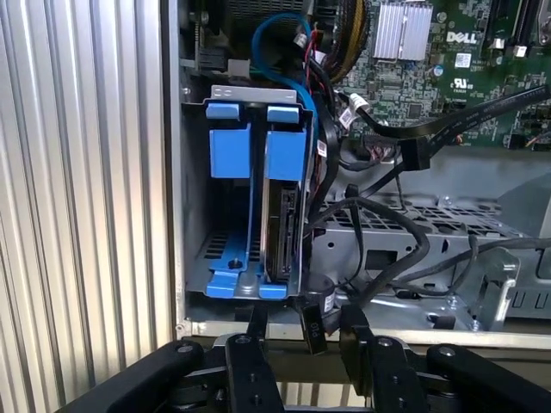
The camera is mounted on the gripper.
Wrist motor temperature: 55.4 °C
what is distance of the green board located at (465, 52) to the camera
A rough figure will do. Answer: ~29 cm
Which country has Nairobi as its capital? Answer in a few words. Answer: Kenya
How far apart are the spot located at (281, 231) and the green board located at (465, 52) in real space, point to point? A rough figure will do. Answer: ~24 cm
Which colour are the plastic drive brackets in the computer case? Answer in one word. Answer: Blue
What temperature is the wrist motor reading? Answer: 55.4 °C
What is the distance between the camera and the spot located at (281, 231)? A rough figure will do. Answer: ~20 cm
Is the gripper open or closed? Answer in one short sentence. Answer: The gripper looks open, with a gap between its two black fingers.
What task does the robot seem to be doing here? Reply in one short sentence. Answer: It seems to be working on the parts or cables inside an open computer case.
In this picture, how far from the camera is the spot at (473, 329)? A rough figure will do. Answer: ~22 cm
